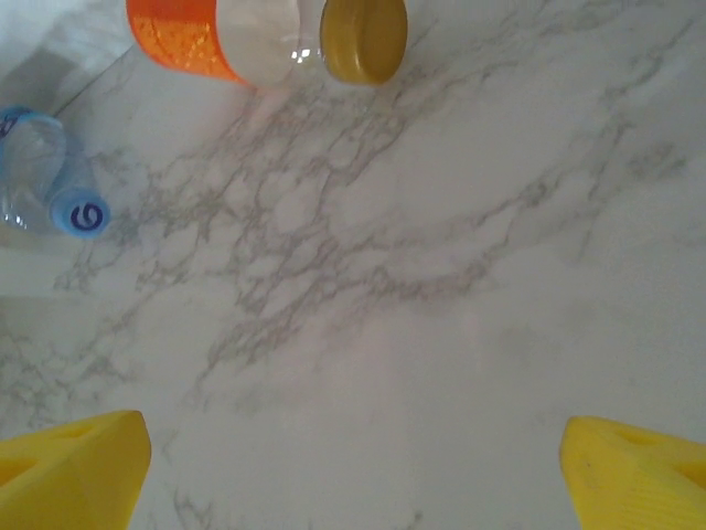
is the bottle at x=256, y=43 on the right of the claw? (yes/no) no
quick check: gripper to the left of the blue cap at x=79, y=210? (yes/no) no
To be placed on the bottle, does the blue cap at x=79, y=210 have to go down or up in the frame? up
